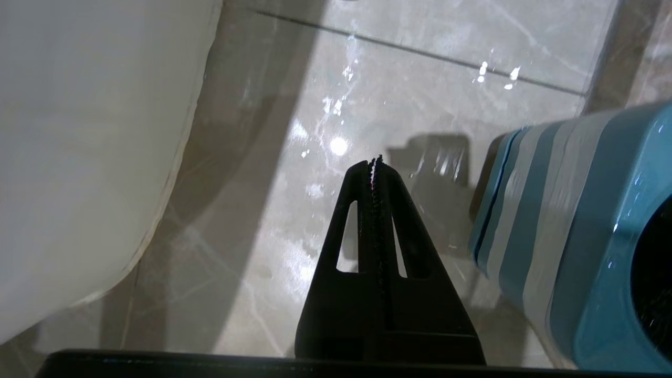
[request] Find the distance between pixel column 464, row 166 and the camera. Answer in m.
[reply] 0.292 m
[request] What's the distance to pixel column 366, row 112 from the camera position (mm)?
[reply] 296 mm
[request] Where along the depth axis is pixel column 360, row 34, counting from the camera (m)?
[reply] 0.289 m
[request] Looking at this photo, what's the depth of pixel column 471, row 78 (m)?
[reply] 0.285 m
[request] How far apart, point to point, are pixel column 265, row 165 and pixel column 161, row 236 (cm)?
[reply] 12.7 cm
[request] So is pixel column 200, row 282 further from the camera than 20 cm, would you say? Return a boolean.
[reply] true
